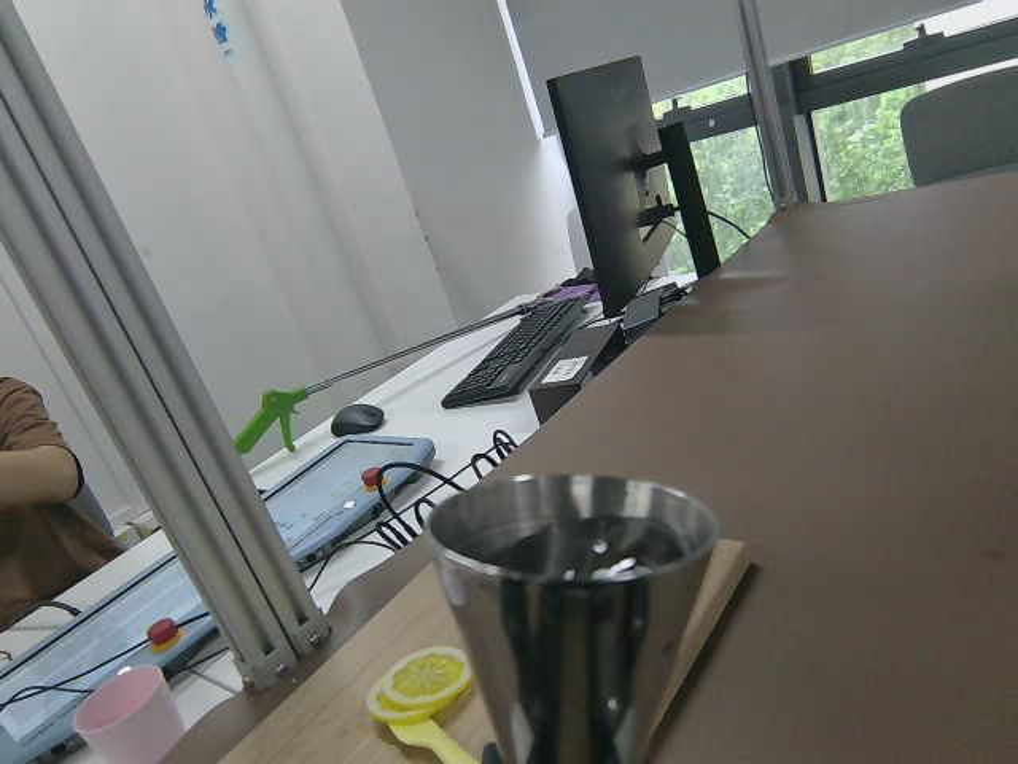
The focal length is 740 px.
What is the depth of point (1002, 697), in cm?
35.1
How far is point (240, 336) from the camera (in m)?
2.637
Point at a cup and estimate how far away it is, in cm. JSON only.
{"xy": [613, 549], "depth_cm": 12.6}
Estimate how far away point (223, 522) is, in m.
0.507
